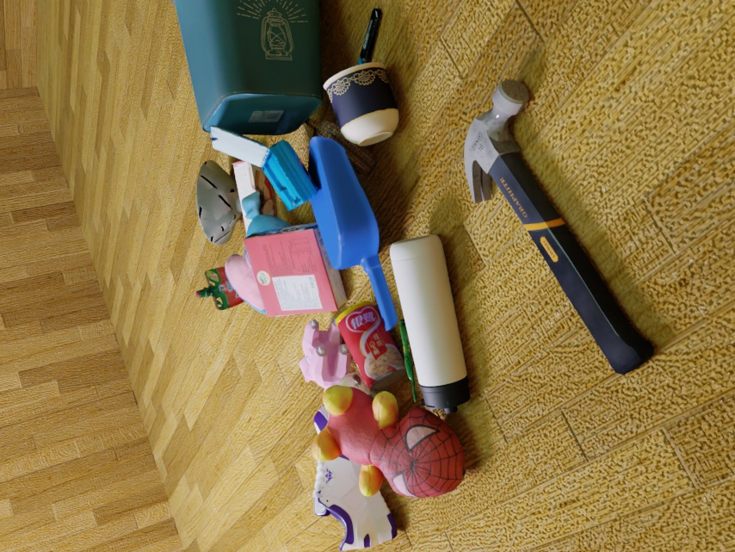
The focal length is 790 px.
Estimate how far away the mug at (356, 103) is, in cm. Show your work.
Edges: (349, 67), (379, 142)
Physical size parallel to the image plane: about 10.8 cm
Size in pixels = sqrt((379 - 349)^2 + (142 - 67)^2) = 81 px
Depth = focal length * physical size / size in pixels = 790 * 10.8 / 81 = 105.3 cm
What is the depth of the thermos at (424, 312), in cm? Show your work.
Edges: (413, 238), (448, 413)
Physical size parallel to the image plane: about 23.4 cm
Size in pixels = sqrt((448 - 413)^2 + (413 - 238)^2) = 178 px
Depth = focal length * physical size / size in pixels = 790 * 23.4 / 178 = 103.9 cm
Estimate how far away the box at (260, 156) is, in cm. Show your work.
Edges: (213, 126), (305, 203)
Physical size parallel to the image plane: about 17.9 cm
Size in pixels = sqrt((305 - 213)^2 + (203 - 126)^2) = 120 px
Depth = focal length * physical size / size in pixels = 790 * 17.9 / 120 = 117.8 cm
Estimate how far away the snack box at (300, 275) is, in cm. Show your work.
Edges: (287, 227), (313, 313)
Physical size parallel to the image plane: about 14.6 cm
Size in pixels = sqrt((313 - 287)^2 + (313 - 227)^2) = 90 px
Depth = focal length * physical size / size in pixels = 790 * 14.6 / 90 = 128.2 cm
